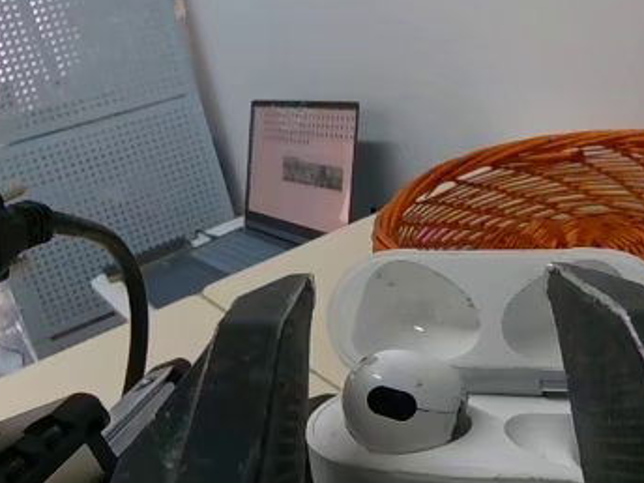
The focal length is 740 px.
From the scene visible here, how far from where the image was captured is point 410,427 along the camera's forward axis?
113mm

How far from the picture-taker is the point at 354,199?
983 millimetres

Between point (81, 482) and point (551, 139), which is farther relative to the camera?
point (551, 139)

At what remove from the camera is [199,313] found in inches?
24.80

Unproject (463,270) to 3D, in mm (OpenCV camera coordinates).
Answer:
(25, 5, 128)

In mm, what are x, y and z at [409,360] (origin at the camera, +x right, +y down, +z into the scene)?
(14, 19, 117)

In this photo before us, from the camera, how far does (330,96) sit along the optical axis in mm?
1039

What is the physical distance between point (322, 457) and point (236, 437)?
57mm

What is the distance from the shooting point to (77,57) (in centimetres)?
129.1

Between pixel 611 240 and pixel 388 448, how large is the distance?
1.603 feet

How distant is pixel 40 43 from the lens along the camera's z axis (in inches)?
49.61

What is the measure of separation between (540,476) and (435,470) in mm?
15

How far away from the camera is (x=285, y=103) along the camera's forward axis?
1.095 m

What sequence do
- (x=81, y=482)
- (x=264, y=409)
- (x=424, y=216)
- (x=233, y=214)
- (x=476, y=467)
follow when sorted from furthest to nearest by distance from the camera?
1. (x=233, y=214)
2. (x=424, y=216)
3. (x=81, y=482)
4. (x=476, y=467)
5. (x=264, y=409)

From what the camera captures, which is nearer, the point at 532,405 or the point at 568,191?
the point at 532,405

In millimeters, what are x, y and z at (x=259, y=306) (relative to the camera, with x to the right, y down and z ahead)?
(-7, 7, 84)

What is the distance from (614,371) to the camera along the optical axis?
0.076m

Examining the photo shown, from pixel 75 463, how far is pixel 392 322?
6.2 centimetres

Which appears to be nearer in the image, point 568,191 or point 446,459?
point 446,459

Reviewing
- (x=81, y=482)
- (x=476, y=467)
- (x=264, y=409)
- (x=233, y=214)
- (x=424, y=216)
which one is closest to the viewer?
(x=264, y=409)

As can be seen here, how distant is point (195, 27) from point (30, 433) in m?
1.286

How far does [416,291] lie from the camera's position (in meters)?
0.131

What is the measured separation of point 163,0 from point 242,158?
1.035 ft
